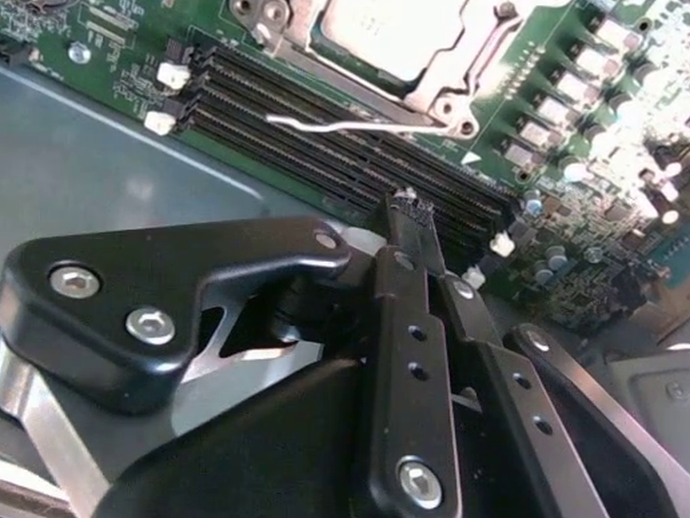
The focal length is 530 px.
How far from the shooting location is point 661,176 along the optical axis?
0.207 m

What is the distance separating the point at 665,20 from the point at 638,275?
10.7 centimetres

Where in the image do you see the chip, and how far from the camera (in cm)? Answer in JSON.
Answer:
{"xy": [386, 2], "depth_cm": 17.5}

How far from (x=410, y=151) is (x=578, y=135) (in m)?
0.065

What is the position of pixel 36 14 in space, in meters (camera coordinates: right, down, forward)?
(-0.115, -0.092, 0.198)

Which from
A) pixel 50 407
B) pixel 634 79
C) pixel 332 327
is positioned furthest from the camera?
pixel 634 79

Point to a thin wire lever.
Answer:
(334, 123)

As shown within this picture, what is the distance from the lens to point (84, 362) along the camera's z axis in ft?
0.225

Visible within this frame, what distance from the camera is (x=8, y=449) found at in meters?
0.081

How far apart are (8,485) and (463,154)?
0.179 metres

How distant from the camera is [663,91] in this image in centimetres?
18.7

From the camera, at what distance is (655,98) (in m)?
0.189

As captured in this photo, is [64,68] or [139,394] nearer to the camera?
[139,394]

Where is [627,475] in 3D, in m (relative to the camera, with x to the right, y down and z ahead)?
(0.050, 0.039, 0.092)

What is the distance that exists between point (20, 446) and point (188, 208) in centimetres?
13.1

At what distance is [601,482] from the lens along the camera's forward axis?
0.094 m

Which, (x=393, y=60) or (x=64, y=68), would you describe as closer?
(x=393, y=60)

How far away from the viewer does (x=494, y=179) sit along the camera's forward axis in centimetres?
21.7

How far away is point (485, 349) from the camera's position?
9.9 centimetres
